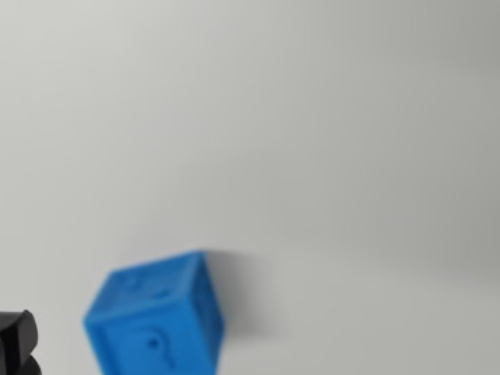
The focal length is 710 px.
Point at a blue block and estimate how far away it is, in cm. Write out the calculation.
Position in the image: (153, 323)
Edges: (92, 345), (220, 313)
Span in pixels = √((220 - 92)² + (345 - 313)²) = 132 px
True span ≈ 7.0 cm
Distance from the camera = focal length × true span / span in pixels = 710 × 7.0 / 132 = 37.7 cm
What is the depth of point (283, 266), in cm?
40.4
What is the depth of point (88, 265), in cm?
40.1
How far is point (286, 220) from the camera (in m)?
0.396
